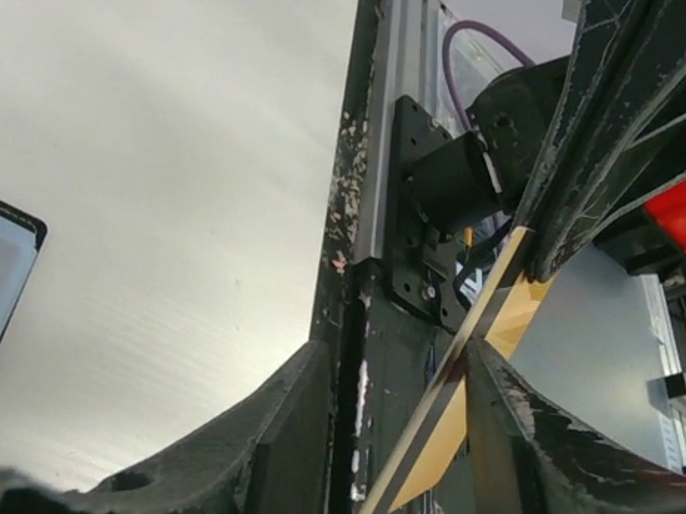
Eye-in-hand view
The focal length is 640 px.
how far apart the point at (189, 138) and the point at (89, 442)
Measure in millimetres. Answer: About 171 mm apart.
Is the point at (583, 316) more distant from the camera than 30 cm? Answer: yes
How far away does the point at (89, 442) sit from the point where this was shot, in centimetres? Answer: The point at (89, 442) sits about 25.7 cm away.
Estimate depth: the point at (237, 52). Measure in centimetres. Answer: Roughly 41.5 cm.
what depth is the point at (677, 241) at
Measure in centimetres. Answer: It's 73.1 cm away.
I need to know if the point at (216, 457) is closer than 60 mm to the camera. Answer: no
